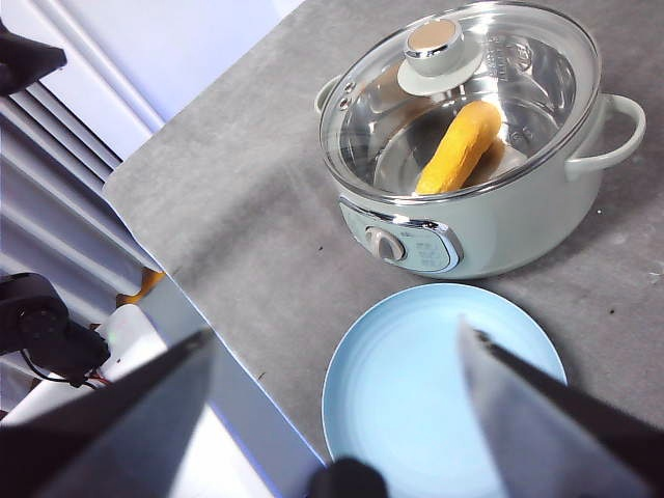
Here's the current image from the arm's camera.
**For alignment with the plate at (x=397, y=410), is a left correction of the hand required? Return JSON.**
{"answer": false}

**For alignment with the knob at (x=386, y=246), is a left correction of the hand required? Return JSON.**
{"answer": false}

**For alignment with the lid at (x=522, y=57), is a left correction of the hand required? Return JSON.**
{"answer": false}

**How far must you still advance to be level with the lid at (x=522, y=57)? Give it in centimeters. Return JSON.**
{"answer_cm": 35.7}

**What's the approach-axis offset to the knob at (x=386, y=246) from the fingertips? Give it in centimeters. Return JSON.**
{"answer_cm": 26.1}

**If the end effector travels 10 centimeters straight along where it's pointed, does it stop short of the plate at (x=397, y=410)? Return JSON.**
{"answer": true}

